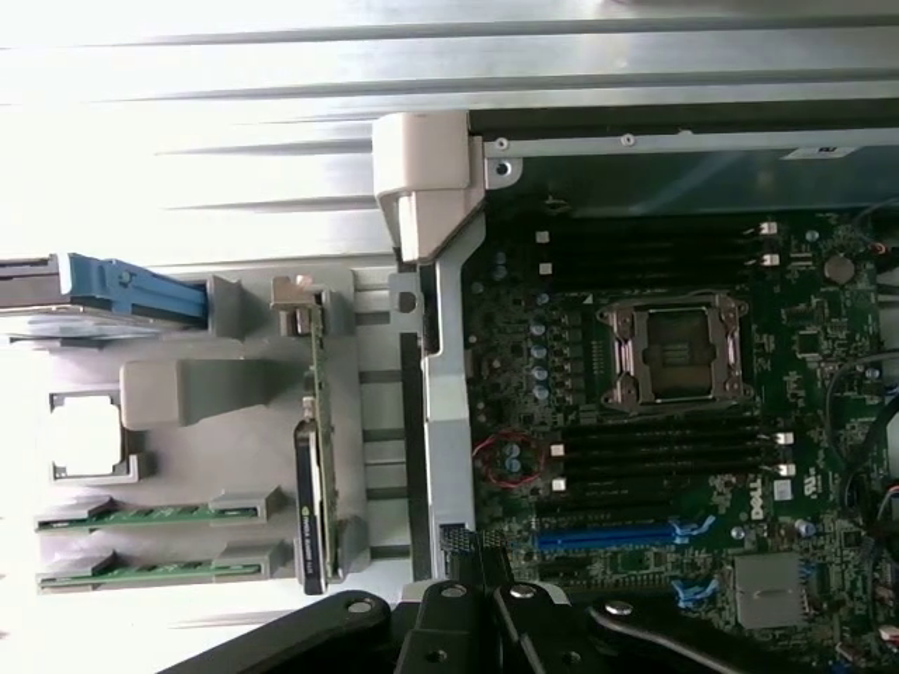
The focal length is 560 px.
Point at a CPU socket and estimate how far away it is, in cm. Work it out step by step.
Location: (676, 343)
Edges: (615, 357), (739, 348)
Apparent span = √((739 − 615)² + (357 − 348)²) = 124 px
Real span ≈ 8.3 cm
Depth = focal length × real span ÷ apparent span = 560 × 8.3 ÷ 124 = 37.5 cm
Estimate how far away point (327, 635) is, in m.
0.089
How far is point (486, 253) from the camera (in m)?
0.363
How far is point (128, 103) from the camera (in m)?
0.378
